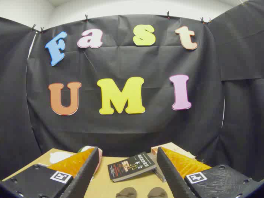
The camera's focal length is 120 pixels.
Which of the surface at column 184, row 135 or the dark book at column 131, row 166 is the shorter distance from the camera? the dark book at column 131, row 166
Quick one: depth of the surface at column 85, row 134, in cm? around 91.8 centimetres
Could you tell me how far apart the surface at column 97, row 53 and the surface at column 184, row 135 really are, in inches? around 41.9 inches
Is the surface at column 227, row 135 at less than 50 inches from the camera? yes
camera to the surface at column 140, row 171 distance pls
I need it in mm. around 517 millimetres
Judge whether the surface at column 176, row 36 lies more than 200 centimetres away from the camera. no
